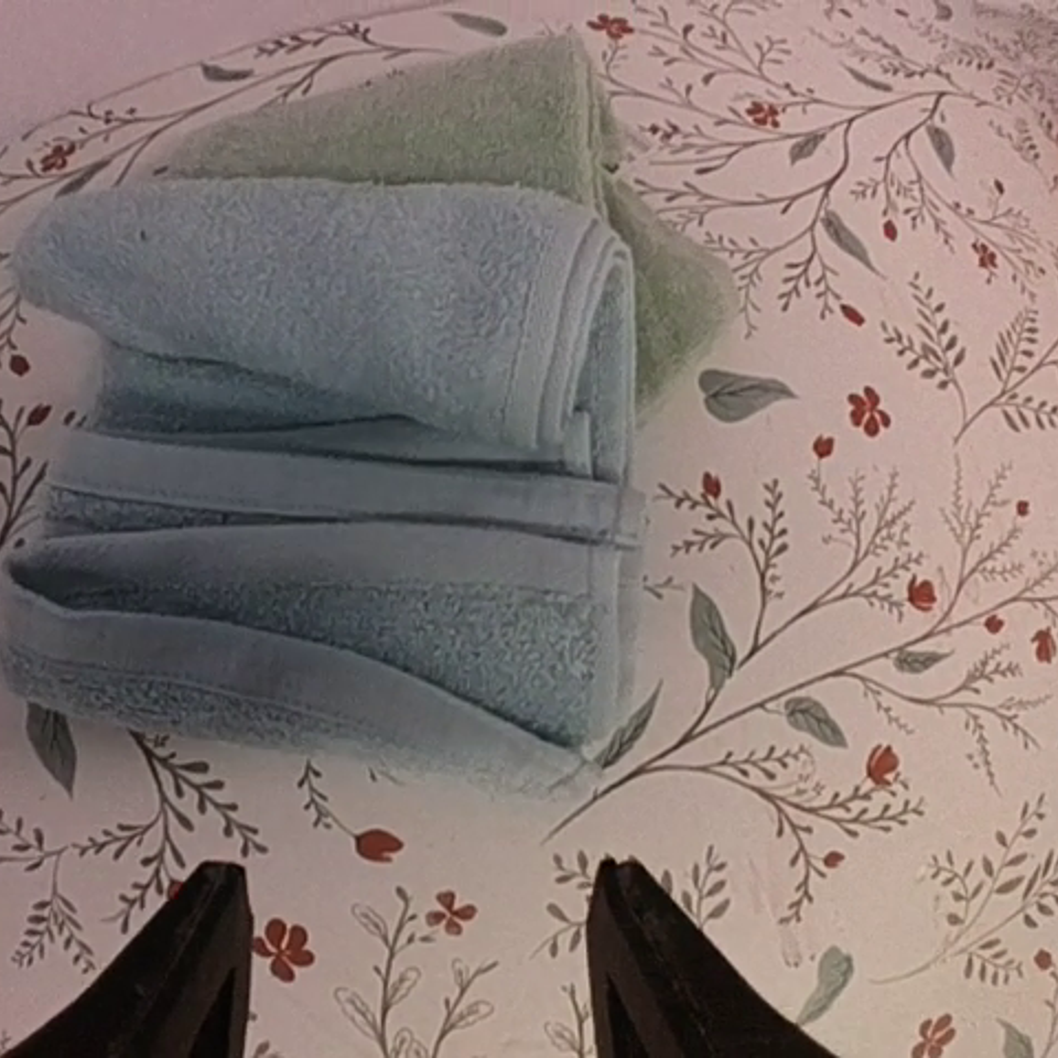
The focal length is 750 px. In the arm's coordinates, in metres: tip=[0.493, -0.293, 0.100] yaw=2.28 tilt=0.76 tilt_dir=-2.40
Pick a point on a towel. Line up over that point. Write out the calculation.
Towel: at (344, 512)
Spot straight below the gripper: (435, 831)
Error right in the picture ≈ -0.021 m
Error up in the picture ≈ 0.076 m
Picture right, in the arm's axes = (cos(yaw), sin(yaw)) = (cos(2.28), sin(2.28)) = (-0.651, 0.759)
Picture up, in the arm's axes = (-sin(yaw), cos(yaw)) = (-0.759, -0.651)
Move = error right × picture right + error up × picture up = -0.021 × (-0.651, 0.759) + 0.076 × (-0.759, -0.651) = (-0.044, -0.065) m
Goal = tip + move = (0.493, -0.293) + (-0.044, -0.065) = (0.449, -0.358) m
Distance to move = √((-0.044)² + (-0.065)²) = 0.078 m
Lined up already (within 0.02 m)? 0.078 ≥ 0.02, so no
